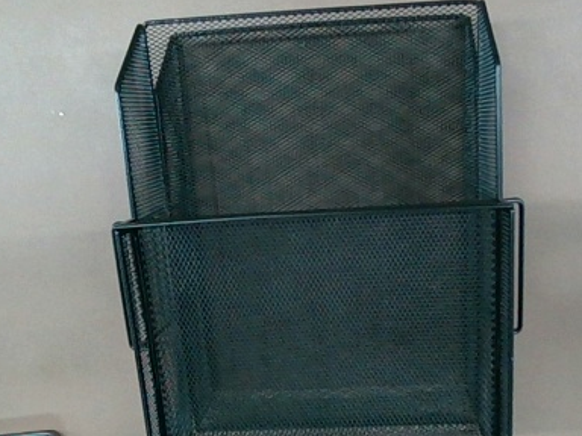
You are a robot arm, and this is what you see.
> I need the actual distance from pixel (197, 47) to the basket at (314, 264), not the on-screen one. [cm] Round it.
approximately 21 centimetres
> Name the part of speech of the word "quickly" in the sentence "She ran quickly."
The word "quickly" is an adverb.
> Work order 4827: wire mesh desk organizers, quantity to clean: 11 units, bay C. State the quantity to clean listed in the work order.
The work order lists 11 units to clean.
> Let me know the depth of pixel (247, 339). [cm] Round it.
approximately 53 centimetres
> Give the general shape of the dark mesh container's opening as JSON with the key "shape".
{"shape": "rectangular"}
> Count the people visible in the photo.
There are no people visible in the photo.
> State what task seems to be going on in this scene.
No task is clearly under way, though the camera may be viewing the dark mesh container in order to place something in it or take something out.
